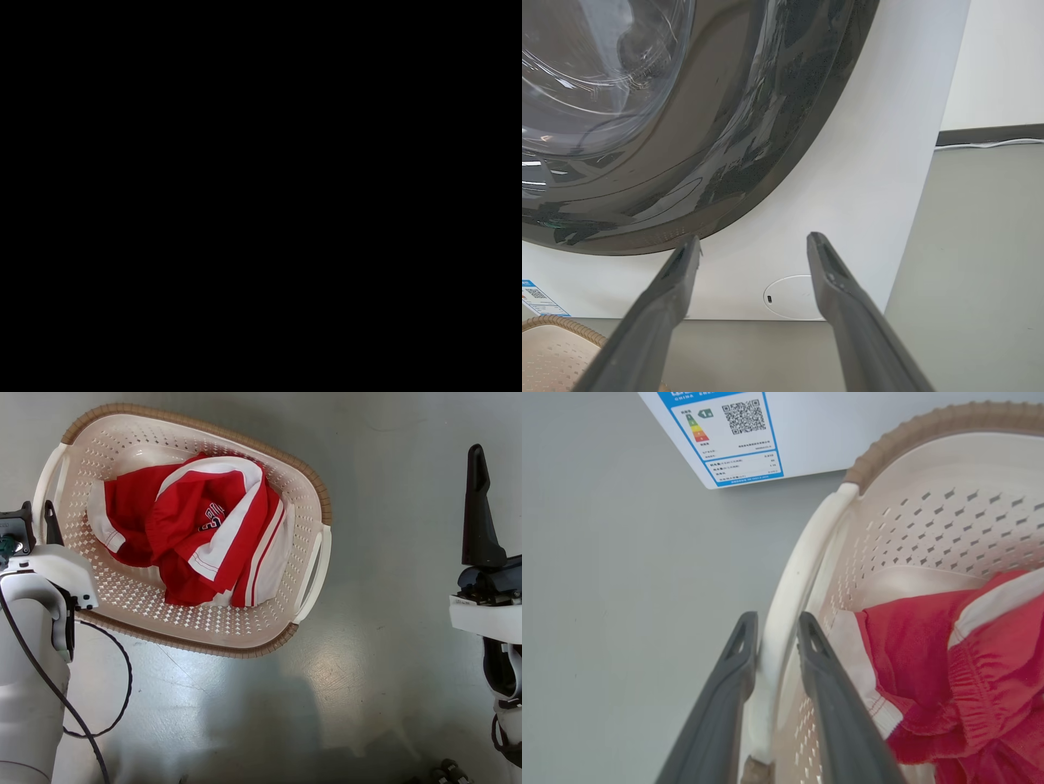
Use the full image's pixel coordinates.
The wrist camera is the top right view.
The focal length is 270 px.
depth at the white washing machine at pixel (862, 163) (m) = 0.213
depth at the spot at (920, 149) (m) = 0.203
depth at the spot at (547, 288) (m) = 0.365
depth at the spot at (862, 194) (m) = 0.232
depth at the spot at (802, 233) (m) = 0.267
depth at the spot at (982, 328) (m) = 0.408
